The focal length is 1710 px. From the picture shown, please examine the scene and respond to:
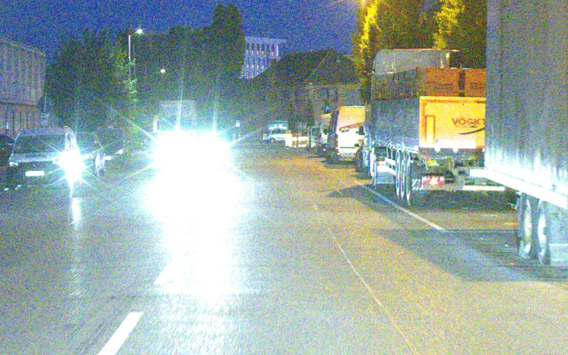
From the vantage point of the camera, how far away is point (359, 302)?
15.0 m

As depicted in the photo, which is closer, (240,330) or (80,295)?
(240,330)

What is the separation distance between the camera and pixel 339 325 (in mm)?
13253

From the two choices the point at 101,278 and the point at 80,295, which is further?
the point at 101,278

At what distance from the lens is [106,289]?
1671cm

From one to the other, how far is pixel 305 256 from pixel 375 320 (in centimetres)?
732

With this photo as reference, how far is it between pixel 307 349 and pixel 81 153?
39.0m

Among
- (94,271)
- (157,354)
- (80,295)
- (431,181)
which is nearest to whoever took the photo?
(157,354)

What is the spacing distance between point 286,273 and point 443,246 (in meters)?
4.76

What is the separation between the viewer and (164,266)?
1942cm

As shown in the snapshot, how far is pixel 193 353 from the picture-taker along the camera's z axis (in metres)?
11.5

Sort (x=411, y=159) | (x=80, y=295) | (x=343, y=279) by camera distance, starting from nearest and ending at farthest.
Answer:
1. (x=80, y=295)
2. (x=343, y=279)
3. (x=411, y=159)

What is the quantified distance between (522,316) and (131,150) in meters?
62.0

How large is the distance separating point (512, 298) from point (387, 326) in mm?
2543

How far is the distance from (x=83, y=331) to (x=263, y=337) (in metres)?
1.38

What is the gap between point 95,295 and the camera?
15922mm

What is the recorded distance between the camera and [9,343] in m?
12.3

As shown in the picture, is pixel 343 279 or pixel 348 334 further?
pixel 343 279

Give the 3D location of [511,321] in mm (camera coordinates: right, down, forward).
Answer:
(1790, 1128, 13496)

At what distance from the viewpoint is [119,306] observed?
14717mm

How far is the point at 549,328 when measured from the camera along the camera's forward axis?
516 inches

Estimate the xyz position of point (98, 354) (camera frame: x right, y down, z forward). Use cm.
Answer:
(-124, 118, 1153)

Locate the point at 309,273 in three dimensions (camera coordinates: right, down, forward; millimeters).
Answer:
(275, 1022, 18421)
